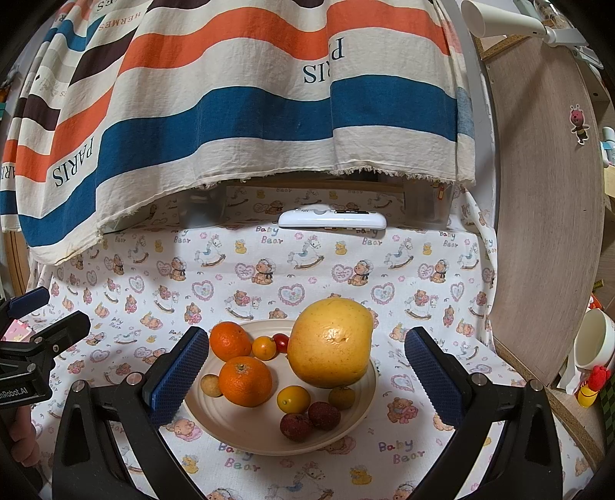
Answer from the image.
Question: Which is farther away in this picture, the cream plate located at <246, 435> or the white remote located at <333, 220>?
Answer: The white remote

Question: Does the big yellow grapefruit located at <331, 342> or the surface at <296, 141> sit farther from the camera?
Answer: The surface at <296, 141>

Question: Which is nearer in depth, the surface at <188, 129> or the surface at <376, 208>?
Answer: The surface at <188, 129>

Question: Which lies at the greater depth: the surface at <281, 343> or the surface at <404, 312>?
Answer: The surface at <404, 312>

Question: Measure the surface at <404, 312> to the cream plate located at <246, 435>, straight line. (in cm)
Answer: Approximately 26.8 centimeters

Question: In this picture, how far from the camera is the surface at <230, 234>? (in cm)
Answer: Approximately 30.3 centimeters

